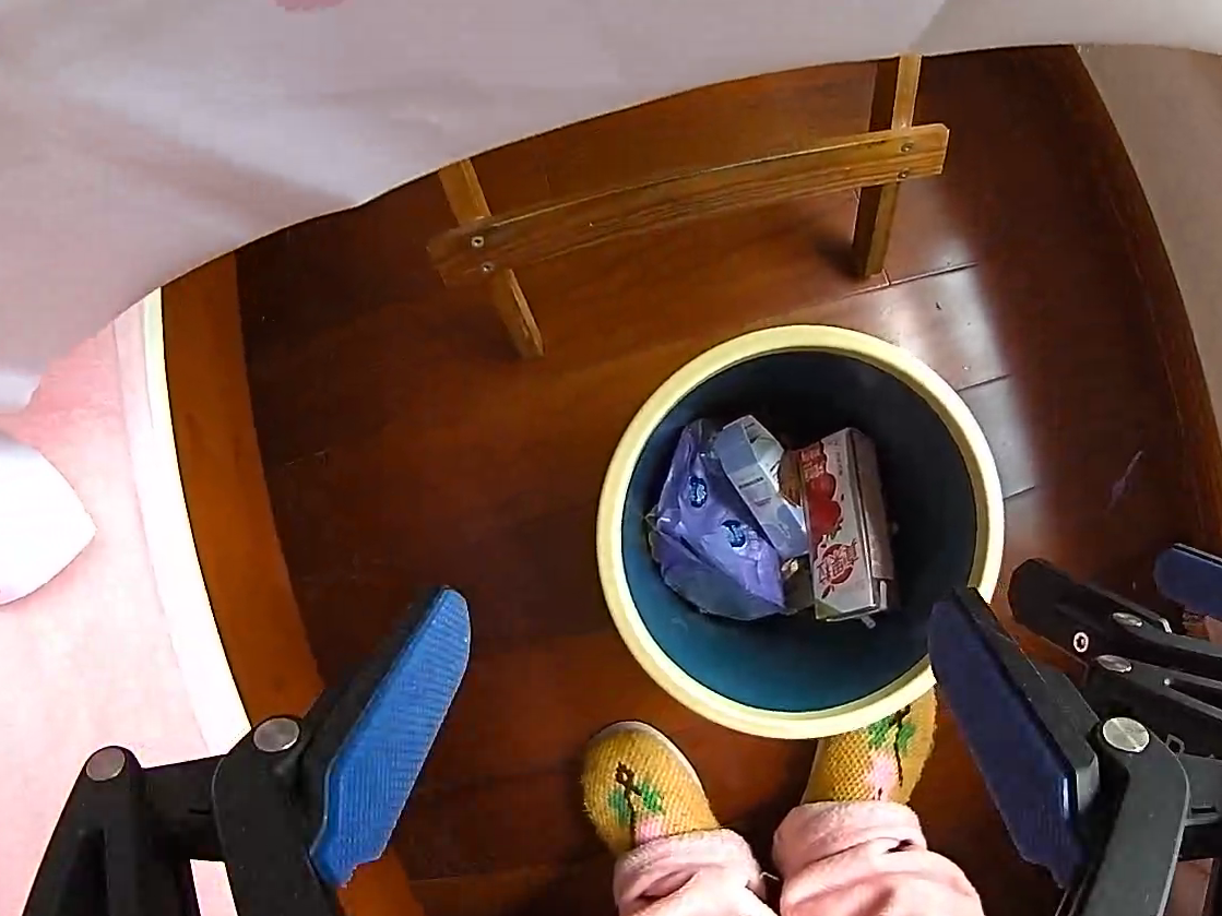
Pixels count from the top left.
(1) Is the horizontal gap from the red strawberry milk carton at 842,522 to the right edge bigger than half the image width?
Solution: no
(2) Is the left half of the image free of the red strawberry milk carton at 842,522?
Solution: yes
